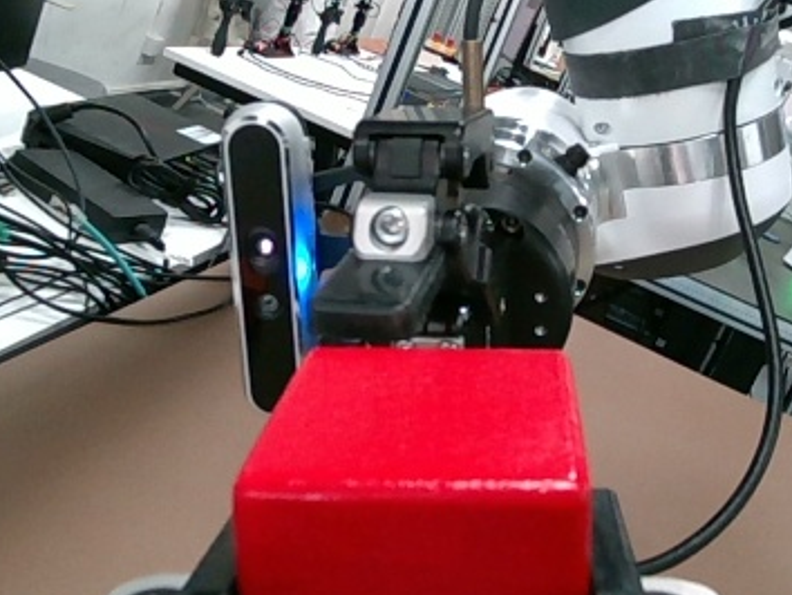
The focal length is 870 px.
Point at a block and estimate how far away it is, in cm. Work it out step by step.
Position in the image: (412, 533)
Endpoints: (233, 540), (591, 540)
Span in pixels = 591 - 233 = 358 px
Physical span ~ 4.7 cm
Distance from the camera = focal length * physical span / span in pixels = 870 * 4.7 / 358 = 11.4 cm
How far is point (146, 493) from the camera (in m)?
0.625
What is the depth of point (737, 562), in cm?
86.1
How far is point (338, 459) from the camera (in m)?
0.119
